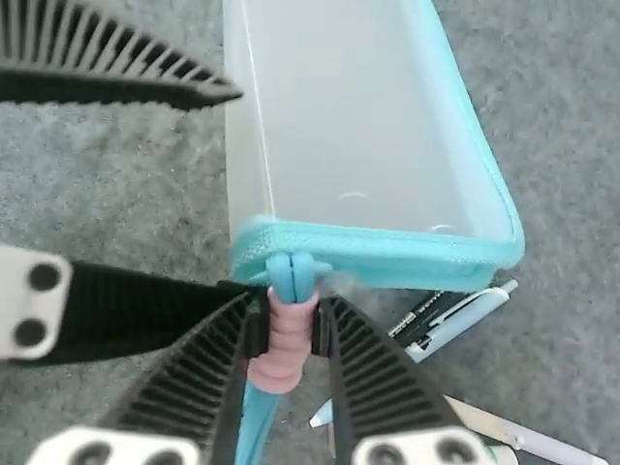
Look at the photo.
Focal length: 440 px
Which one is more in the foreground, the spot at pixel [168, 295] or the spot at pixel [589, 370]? the spot at pixel [168, 295]
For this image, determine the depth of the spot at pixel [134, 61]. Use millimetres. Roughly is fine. approx. 112 mm
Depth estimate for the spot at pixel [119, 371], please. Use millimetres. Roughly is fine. approx. 230 mm
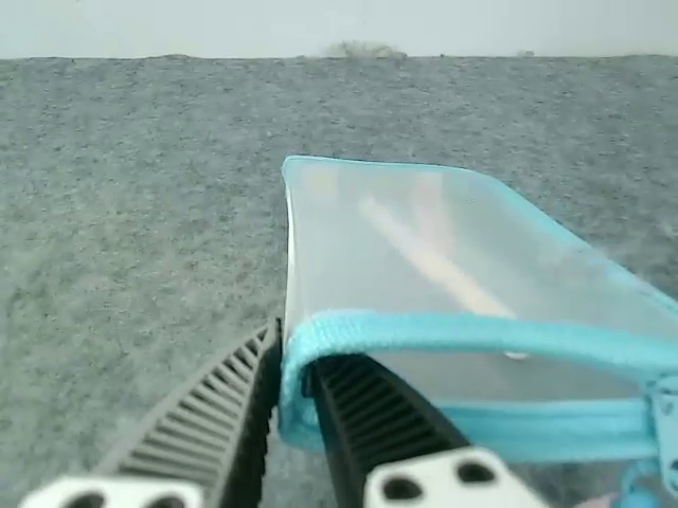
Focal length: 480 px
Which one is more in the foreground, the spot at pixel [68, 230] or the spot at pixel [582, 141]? the spot at pixel [68, 230]
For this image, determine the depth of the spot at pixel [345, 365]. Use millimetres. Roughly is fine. approx. 112 mm
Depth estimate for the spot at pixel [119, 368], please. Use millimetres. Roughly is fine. approx. 217 mm
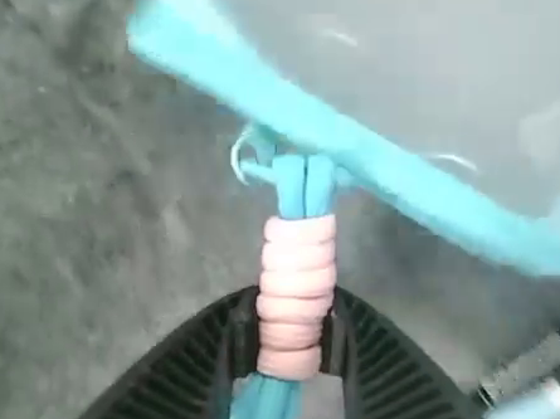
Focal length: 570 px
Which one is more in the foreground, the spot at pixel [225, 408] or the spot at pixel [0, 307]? the spot at pixel [225, 408]
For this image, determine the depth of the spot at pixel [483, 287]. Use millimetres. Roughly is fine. approx. 168 mm
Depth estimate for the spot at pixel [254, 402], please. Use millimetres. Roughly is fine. approx. 126 mm
